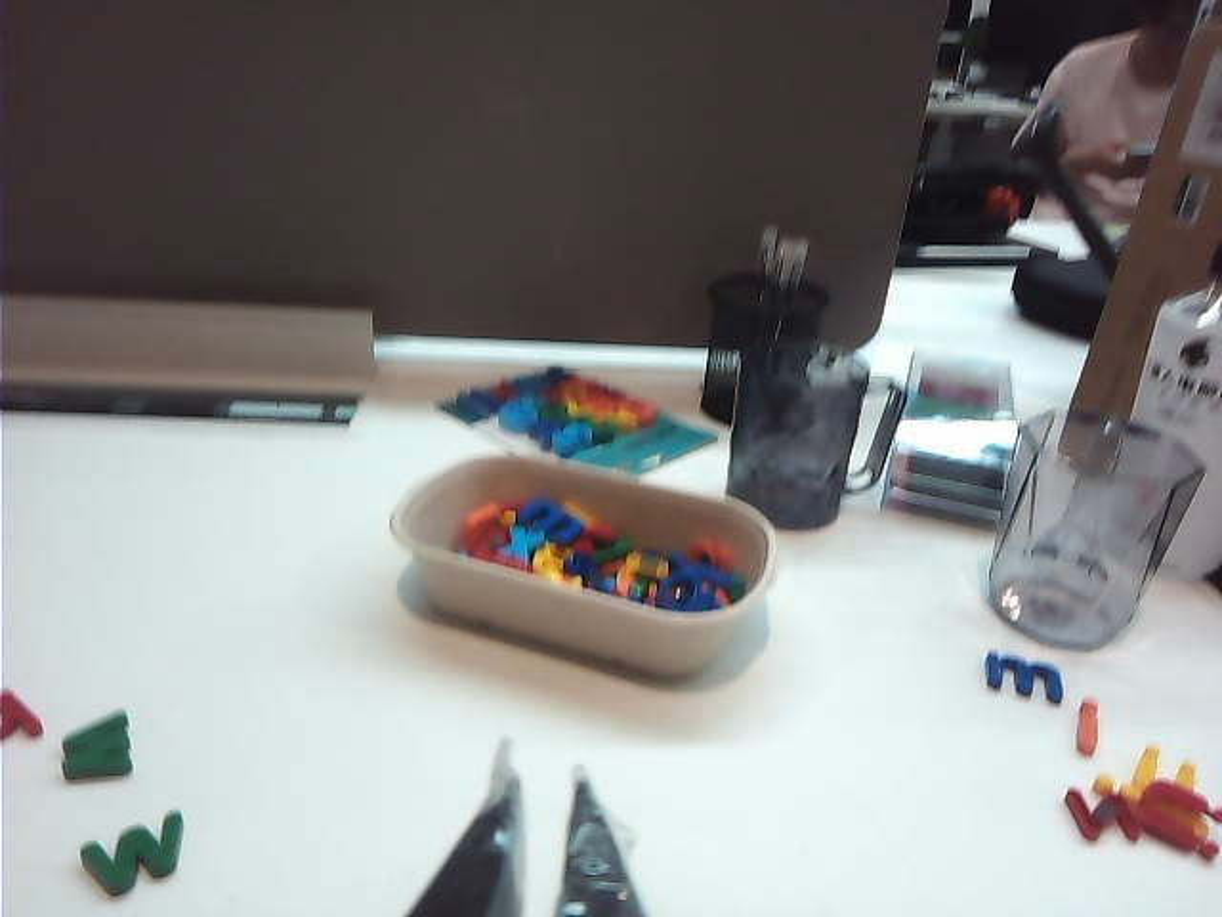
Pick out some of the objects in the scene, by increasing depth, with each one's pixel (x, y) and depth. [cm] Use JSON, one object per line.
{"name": "clear plastic cup", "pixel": [1093, 505], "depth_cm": 40.5}
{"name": "beige plastic tray", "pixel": [428, 520], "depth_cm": 45.3}
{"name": "dark glass mug", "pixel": [799, 402], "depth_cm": 49.3}
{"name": "black mesh pen holder", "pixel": [745, 312], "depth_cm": 62.9}
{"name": "black desk lamp", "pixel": [1070, 297], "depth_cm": 90.3}

